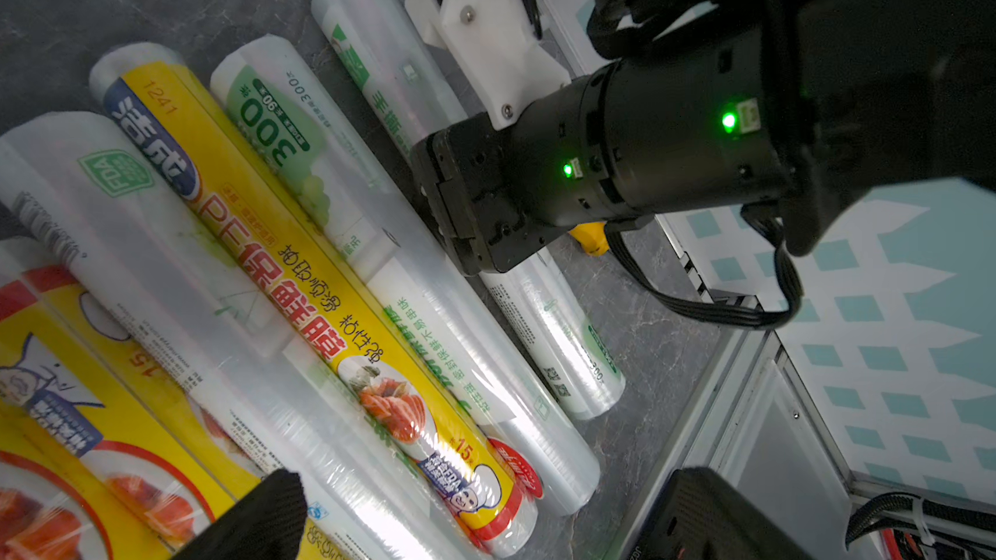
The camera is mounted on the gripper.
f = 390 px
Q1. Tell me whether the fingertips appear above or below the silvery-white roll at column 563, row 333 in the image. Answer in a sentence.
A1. In the image, the fingertips are below the silvery-white roll at column 563, row 333.

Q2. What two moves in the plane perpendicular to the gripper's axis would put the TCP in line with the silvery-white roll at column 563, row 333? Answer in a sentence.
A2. Move 5.2cm to the right and 6.1cm down.

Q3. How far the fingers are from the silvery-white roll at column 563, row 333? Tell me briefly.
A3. Something like 17.0cm.

